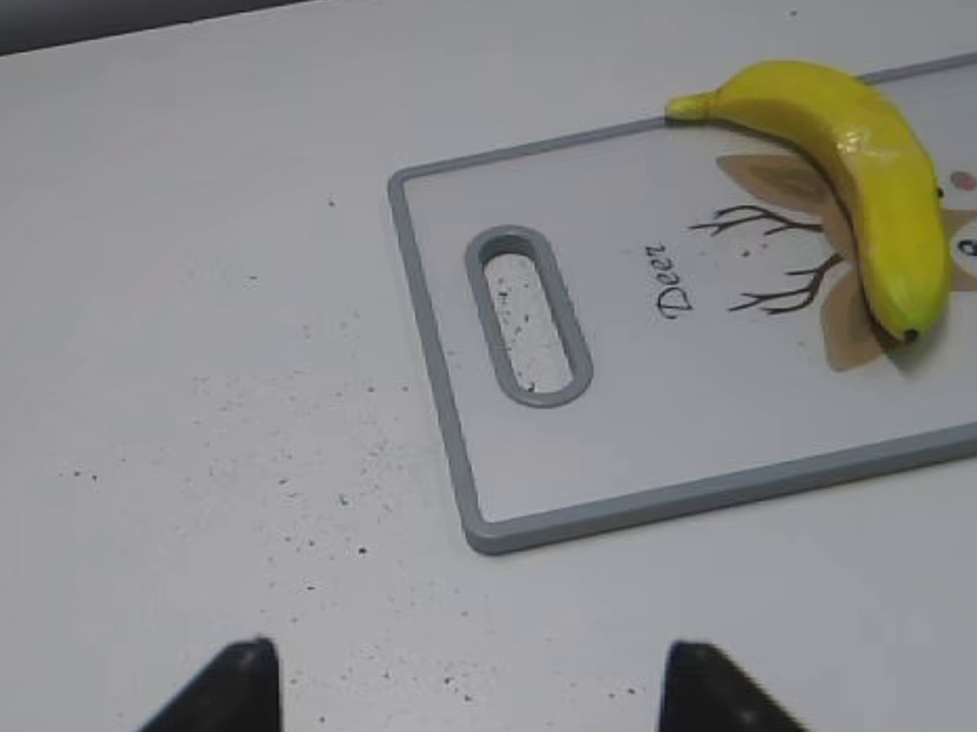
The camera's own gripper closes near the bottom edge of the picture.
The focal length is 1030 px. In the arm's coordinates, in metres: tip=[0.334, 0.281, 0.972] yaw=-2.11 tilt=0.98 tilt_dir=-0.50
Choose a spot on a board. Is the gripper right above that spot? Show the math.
Board: at (653, 487)
Where the gripper would land: below the image
Gap right in the image ≈ 0.062 m
Gap up in the image ≈ 0.170 m
Image right, in the arm's axes = (cos(yaw), sin(yaw)) = (cos(-2.11), sin(-2.11)) = (-0.513, -0.858)
Image up, in the arm's axes = (-sin(yaw), cos(yaw)) = (0.858, -0.513)
Move = gap right × image right + gap up × image up = 0.062 × (-0.513, -0.858) + 0.170 × (0.858, -0.513) = (0.114, -0.140) m
Target = tip + move = (0.334, 0.281) + (0.114, -0.140) = (0.448, 0.141) m
Distance to move = √(0.114² + (-0.140)²) = 0.181 m
Lined up (within 0.02 m)? 0.181 ≥ 0.02, so no
